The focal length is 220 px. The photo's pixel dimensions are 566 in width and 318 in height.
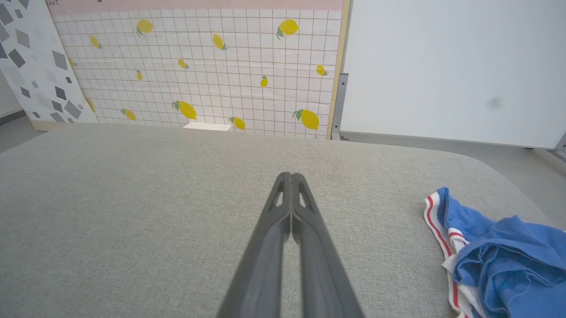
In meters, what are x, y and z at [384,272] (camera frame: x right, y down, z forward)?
(0.108, 0.121, 0.228)

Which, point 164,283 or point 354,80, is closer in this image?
point 164,283

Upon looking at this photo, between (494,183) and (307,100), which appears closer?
(494,183)

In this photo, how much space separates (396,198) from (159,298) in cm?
31.2

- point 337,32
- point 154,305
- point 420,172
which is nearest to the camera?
point 154,305

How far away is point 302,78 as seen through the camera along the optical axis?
81.7 centimetres

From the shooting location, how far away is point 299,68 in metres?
0.803

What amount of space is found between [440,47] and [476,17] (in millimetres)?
142

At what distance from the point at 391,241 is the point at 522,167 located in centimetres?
118.9

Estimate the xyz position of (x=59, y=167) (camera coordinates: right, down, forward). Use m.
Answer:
(-0.380, 0.016, 0.357)

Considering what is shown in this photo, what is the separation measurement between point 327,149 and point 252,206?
0.198 metres

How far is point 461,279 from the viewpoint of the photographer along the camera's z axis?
7.52 inches

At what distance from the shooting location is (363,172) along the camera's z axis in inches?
14.25

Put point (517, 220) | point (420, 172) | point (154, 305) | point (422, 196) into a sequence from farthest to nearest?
point (420, 172)
point (422, 196)
point (517, 220)
point (154, 305)

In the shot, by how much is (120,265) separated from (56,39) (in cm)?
122.5

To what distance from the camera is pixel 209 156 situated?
0.381 m

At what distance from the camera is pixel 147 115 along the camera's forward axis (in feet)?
3.402

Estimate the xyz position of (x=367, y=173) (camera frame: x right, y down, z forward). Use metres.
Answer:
(0.141, 0.026, 0.360)

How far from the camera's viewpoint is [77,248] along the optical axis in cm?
23.1

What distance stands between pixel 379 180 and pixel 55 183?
0.505m

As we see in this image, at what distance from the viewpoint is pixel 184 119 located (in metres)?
1.013

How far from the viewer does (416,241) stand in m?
0.257

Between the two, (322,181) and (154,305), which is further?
(322,181)
